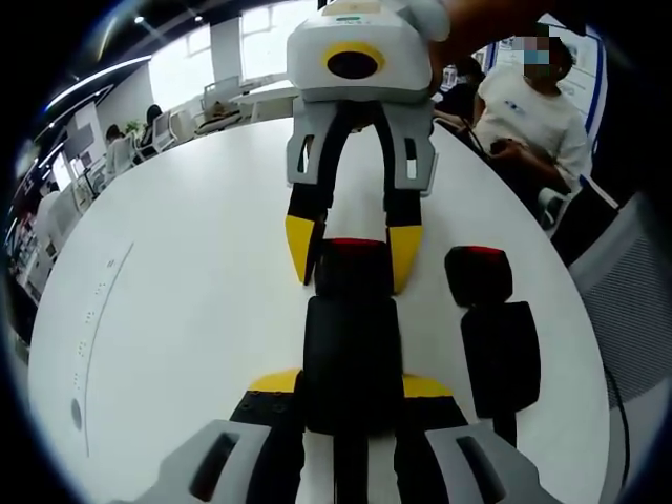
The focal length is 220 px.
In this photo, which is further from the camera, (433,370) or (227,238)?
(227,238)

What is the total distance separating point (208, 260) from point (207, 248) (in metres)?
0.018

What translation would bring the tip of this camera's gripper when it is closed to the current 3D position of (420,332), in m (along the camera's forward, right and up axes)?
(0.026, 0.047, 0.016)

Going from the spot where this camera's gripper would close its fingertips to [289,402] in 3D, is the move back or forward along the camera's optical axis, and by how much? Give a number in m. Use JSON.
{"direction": "back", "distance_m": 0.040}

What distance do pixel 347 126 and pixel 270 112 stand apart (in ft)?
7.633

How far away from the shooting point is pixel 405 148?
0.400 feet

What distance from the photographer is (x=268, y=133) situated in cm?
39.3

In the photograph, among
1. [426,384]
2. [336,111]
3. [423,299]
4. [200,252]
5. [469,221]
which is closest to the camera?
[426,384]

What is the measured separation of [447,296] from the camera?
0.159 meters

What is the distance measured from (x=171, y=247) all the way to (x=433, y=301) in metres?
0.260

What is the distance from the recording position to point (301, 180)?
0.137 meters

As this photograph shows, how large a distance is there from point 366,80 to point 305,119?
5.3 cm

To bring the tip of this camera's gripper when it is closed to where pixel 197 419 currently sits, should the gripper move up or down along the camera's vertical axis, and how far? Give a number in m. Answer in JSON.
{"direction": "down", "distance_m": 0.039}

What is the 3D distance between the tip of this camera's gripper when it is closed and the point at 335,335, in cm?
2.7

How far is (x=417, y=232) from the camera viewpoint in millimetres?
137

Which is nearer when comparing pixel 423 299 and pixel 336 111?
pixel 336 111

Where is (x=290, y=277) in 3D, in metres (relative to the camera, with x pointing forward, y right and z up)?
(0.167, -0.043, -0.006)

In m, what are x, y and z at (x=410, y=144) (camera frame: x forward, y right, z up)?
(0.121, 0.041, 0.080)

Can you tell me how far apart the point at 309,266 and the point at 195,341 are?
104 millimetres

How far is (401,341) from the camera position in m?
0.138

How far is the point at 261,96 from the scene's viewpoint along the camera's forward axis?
137.2 centimetres

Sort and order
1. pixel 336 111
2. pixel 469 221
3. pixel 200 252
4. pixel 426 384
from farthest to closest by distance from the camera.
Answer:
1. pixel 469 221
2. pixel 200 252
3. pixel 336 111
4. pixel 426 384

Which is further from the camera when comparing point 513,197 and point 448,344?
point 513,197

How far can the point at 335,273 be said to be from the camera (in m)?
0.148

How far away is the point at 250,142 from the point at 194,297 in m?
0.360

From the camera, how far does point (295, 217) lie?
145mm

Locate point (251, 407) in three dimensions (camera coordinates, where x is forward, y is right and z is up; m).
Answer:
(0.069, -0.037, -0.054)
